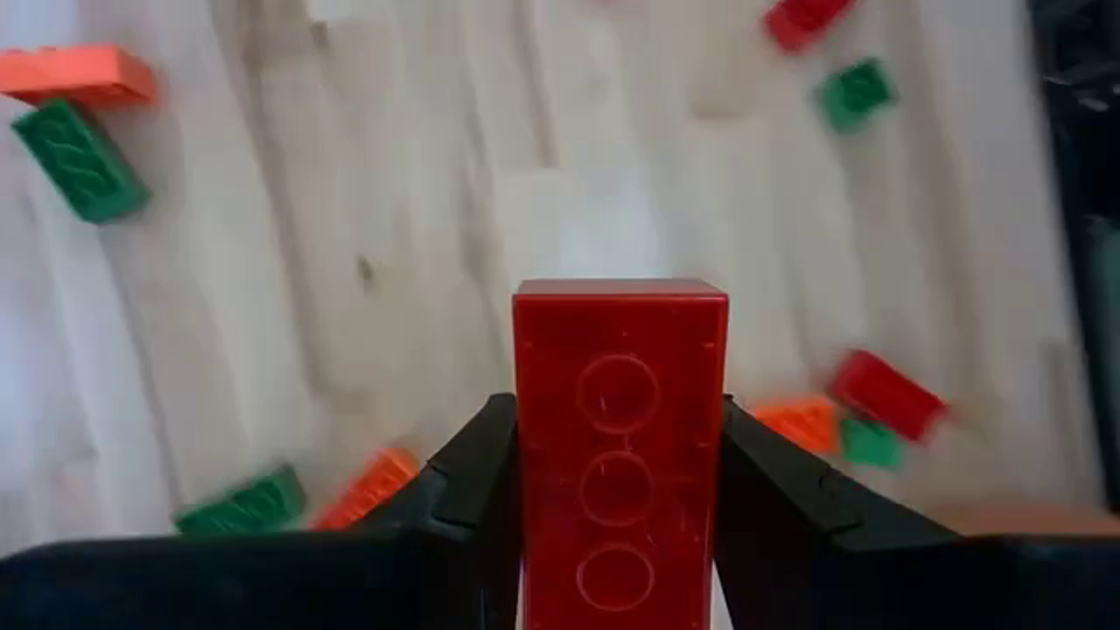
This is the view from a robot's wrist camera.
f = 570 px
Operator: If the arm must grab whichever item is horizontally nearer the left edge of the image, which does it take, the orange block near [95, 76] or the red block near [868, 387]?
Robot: the orange block
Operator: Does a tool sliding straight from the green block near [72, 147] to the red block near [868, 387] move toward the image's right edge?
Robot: yes
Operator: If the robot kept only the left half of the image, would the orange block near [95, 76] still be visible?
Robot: yes
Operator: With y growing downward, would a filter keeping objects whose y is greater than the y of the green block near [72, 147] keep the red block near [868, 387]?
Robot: yes
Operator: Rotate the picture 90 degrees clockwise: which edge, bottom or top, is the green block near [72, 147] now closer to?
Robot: top
